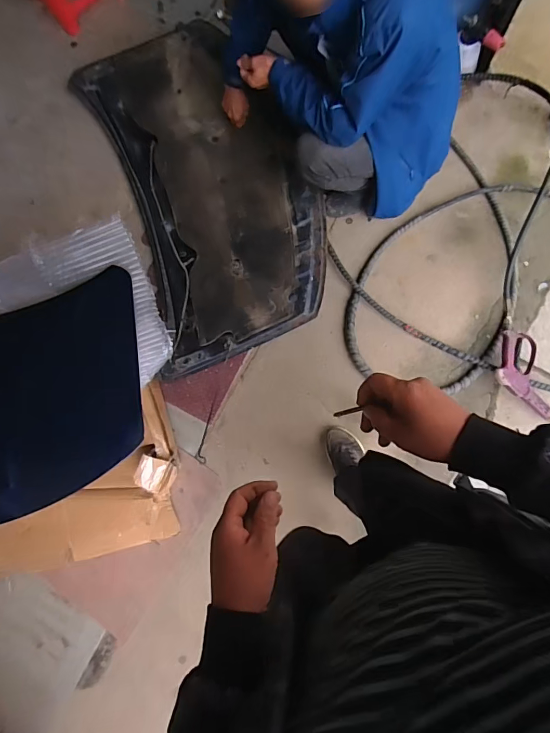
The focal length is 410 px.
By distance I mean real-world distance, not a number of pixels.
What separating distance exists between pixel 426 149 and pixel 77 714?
84.62 inches

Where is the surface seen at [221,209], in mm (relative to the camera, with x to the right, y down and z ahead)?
(-196, -574, 1508)

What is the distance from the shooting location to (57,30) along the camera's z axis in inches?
63.77

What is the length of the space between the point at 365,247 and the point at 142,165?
89.7cm

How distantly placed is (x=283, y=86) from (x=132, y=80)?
797 mm

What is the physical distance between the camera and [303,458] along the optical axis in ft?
4.75

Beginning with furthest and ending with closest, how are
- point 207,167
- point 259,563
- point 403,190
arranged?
point 207,167 > point 403,190 > point 259,563

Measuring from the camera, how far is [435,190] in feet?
4.95

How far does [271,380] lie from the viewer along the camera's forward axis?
58.87 inches

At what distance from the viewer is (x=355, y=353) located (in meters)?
1.44

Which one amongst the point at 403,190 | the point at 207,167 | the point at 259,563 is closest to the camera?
the point at 259,563

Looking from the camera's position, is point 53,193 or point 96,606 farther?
point 53,193

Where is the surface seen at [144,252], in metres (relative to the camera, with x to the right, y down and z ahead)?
(-0.488, -0.425, 1.541)

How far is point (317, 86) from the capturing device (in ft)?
3.43

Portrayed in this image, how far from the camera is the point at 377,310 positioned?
1.45 m

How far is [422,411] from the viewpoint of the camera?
41.8 centimetres

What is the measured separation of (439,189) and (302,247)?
1.844ft

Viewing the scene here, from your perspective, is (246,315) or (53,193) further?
(53,193)

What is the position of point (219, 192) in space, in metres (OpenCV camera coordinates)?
(-0.205, -0.637, 1.514)

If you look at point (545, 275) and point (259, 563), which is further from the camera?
point (545, 275)

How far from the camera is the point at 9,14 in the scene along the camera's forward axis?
1567mm

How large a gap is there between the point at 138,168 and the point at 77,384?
0.88 m

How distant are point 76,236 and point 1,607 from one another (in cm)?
132.6
